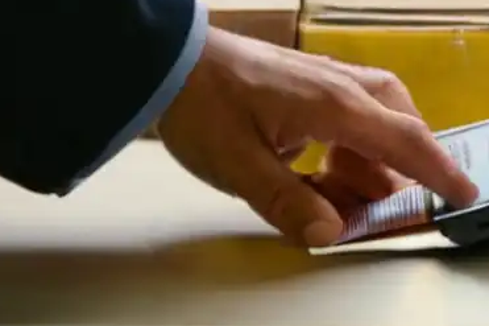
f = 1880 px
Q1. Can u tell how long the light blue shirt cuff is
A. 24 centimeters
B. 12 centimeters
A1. B

